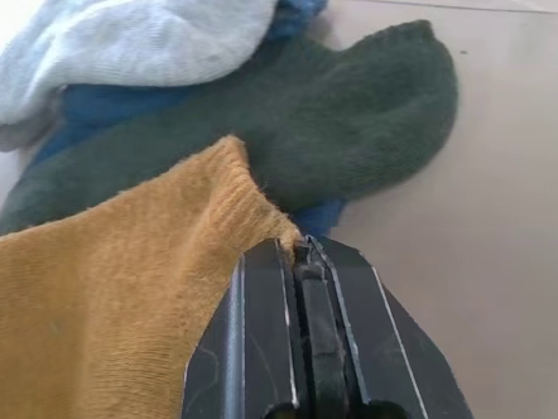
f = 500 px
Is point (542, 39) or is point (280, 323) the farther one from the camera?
It would be point (542, 39).
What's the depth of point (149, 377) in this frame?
About 0.109 metres.
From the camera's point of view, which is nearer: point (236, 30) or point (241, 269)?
It looks like point (241, 269) is nearer.
